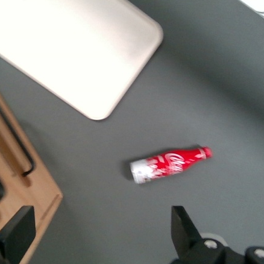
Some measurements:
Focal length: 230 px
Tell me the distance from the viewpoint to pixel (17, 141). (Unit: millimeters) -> Estimated at 456 mm.
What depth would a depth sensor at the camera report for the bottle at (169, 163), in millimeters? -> 540 mm or so.
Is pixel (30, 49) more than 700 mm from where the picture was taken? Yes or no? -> No
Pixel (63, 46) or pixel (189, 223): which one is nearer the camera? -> Looks like pixel (189, 223).
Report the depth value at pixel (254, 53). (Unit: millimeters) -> 572 mm.
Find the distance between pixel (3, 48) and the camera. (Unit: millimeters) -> It's about 518 mm away.
